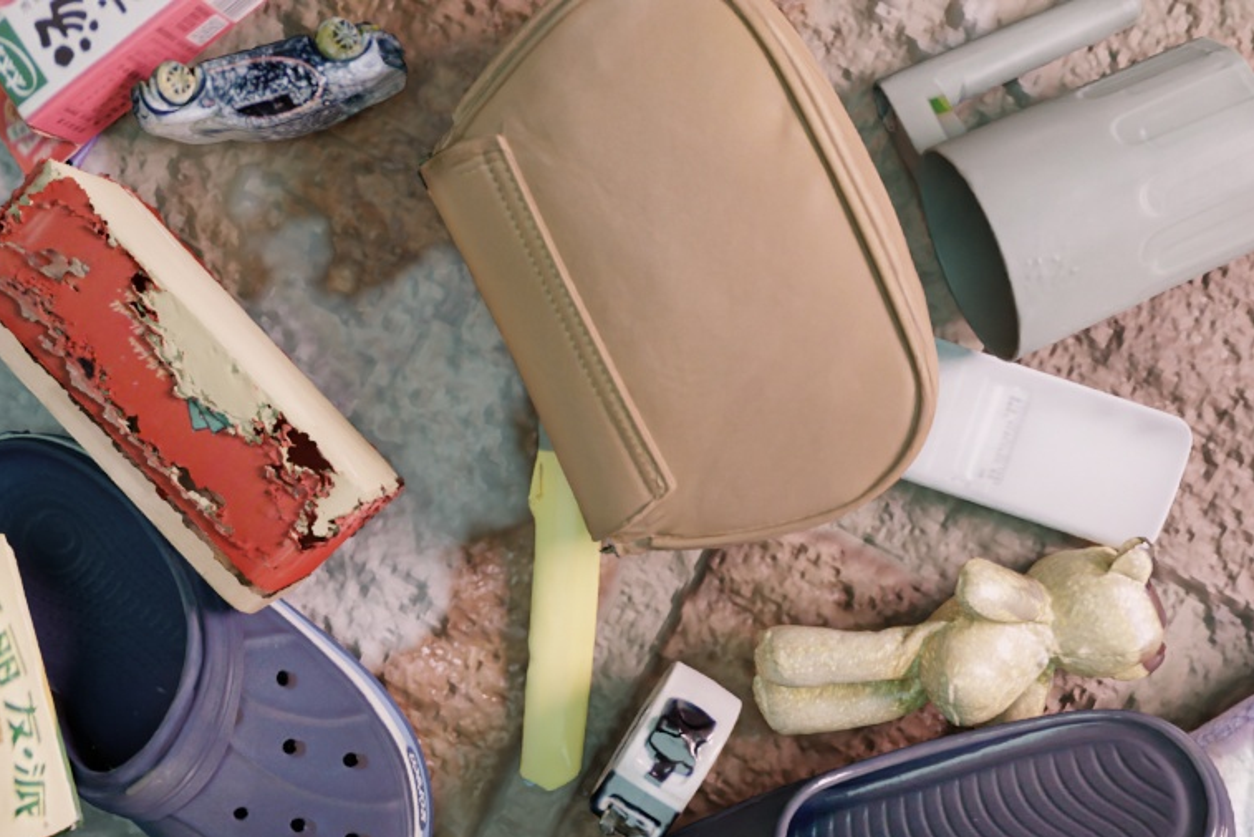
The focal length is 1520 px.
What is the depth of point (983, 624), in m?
0.551
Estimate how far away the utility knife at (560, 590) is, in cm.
60.7
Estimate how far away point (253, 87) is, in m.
0.557
